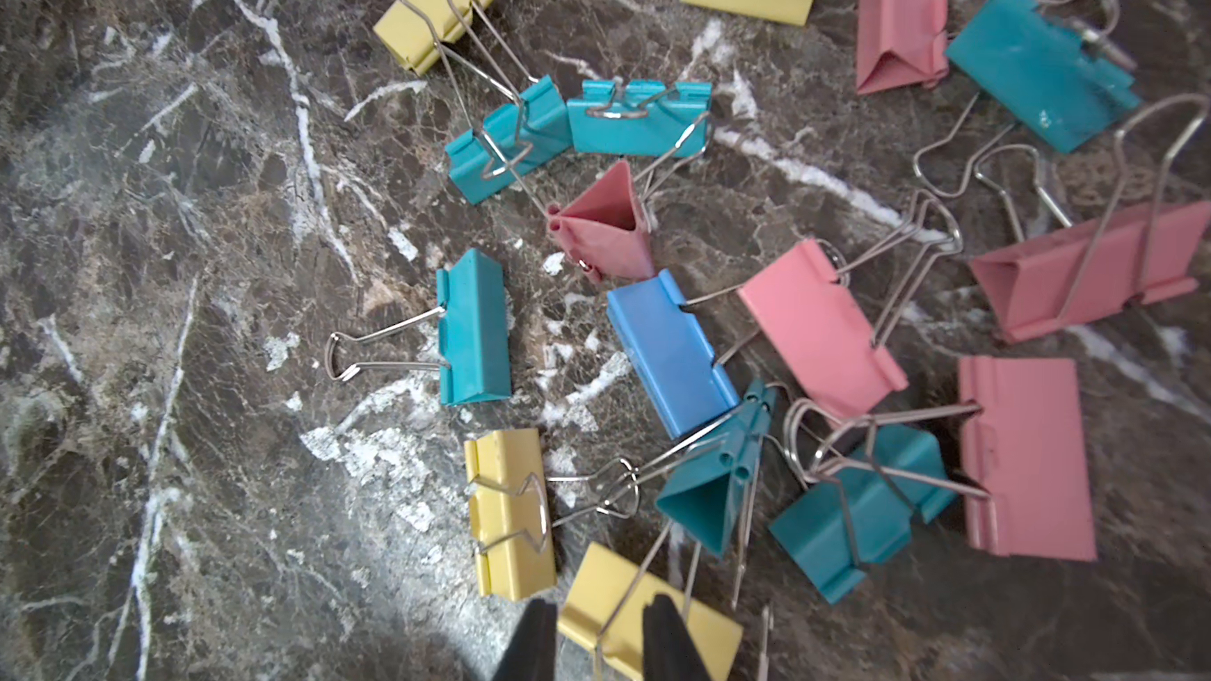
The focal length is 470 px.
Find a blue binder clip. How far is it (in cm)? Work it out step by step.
Location: (631, 118)
Endpoints: (637, 155), (640, 80)
Apparent span = √((640 - 637)² + (155 - 80)²) = 75 px
Actual span ≈ 2.9 cm
Depth = focal length × actual span / apparent span = 470 × 2.9 / 75 = 18.2 cm
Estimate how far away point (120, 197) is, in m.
0.237
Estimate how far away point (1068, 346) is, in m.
0.147
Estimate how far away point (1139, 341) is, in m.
0.144
